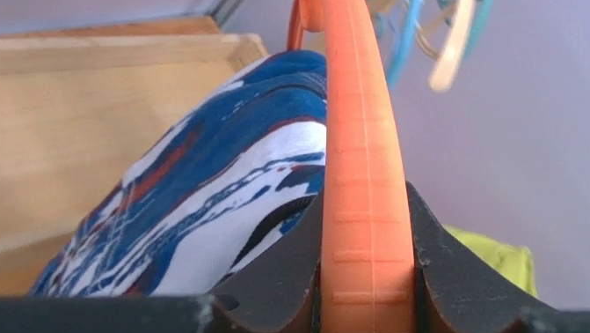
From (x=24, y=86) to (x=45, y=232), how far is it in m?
0.21

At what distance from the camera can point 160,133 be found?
0.79 meters

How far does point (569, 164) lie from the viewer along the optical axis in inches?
27.89

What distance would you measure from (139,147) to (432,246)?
2.281ft

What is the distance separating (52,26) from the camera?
78.0 cm

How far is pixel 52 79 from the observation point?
0.73 metres

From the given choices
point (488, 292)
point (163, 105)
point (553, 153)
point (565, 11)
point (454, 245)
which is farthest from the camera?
point (163, 105)

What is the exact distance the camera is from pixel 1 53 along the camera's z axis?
0.67 metres

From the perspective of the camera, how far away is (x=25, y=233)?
1.889 ft

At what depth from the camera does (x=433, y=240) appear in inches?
4.01

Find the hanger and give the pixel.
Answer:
(361, 190)

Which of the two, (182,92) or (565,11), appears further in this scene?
(182,92)

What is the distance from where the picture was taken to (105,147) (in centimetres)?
72.9

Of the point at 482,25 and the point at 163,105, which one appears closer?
the point at 482,25

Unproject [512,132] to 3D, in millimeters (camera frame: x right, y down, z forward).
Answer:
(295, -45, 743)

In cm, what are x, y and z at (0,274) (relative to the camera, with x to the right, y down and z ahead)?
(-27.7, 10.1, 59.5)

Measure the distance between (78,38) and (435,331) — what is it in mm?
745

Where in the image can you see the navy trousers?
(200,190)

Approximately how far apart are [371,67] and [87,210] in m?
0.60
